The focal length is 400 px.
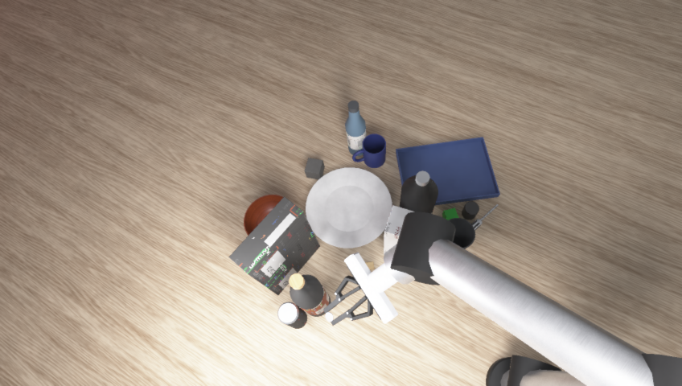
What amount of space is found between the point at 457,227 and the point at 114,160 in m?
1.14

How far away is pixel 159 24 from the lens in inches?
62.86

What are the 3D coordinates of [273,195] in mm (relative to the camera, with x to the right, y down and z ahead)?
(-200, 8, 1185)

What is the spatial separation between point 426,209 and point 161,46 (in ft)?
4.08

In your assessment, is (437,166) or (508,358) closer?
(508,358)

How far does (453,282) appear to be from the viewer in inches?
26.01

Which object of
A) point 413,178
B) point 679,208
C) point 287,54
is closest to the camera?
point 413,178

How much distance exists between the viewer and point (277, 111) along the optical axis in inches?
54.06

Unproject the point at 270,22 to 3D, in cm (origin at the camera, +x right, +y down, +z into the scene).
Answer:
(-27.4, -66.4, 154.7)

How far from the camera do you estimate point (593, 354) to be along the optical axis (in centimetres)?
50.6

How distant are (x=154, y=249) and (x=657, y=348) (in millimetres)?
1381

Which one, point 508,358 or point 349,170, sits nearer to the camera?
point 508,358

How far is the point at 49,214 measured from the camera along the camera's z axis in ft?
4.23

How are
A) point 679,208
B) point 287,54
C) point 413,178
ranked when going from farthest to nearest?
point 287,54 > point 679,208 > point 413,178

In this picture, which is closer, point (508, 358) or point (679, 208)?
point (508, 358)

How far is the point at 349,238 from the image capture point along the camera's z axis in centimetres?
115.5

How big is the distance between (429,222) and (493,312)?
0.618 ft

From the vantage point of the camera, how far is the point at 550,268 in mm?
1081

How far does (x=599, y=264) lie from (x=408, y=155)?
603mm

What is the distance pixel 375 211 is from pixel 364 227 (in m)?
0.06

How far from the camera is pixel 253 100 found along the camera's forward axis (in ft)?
4.60

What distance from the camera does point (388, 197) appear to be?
1188 millimetres

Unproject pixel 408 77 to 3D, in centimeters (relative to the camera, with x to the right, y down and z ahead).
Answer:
(23.3, -40.0, 138.0)
